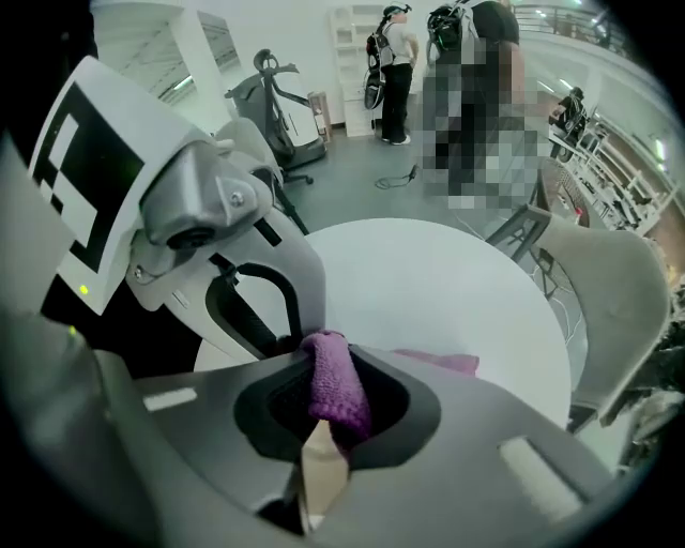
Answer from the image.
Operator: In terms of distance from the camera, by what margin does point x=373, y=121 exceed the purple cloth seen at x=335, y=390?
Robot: 184.5 cm
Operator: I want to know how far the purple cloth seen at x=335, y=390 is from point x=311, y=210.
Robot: 148.0 cm
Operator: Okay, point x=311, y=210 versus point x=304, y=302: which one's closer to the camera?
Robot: point x=304, y=302
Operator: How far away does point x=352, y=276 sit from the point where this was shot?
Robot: 19.6 cm
